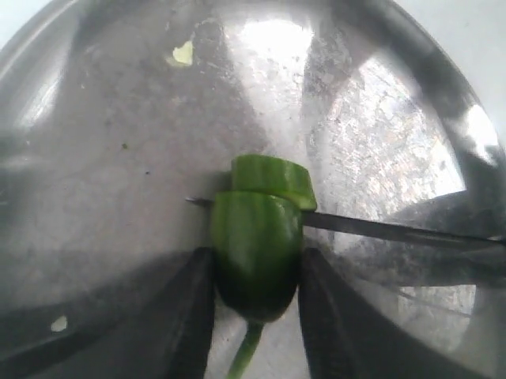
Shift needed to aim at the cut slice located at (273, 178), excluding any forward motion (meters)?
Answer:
Right: 0.005 m, up: 0.029 m
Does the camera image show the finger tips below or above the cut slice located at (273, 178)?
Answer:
Below
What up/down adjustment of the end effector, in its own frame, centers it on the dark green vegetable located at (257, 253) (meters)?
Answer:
Up: 0.013 m
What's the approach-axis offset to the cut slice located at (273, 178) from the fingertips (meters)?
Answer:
Approx. 0.008 m
